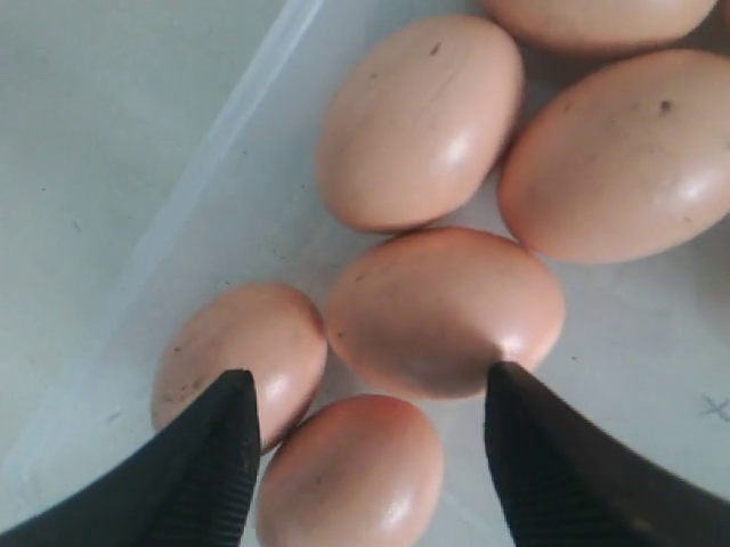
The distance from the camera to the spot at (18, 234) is 201 millimeters.
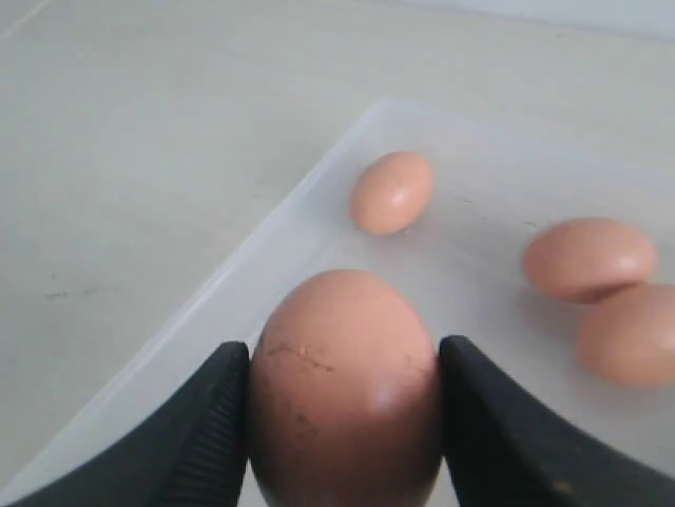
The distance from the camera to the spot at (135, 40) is 541 millimeters.
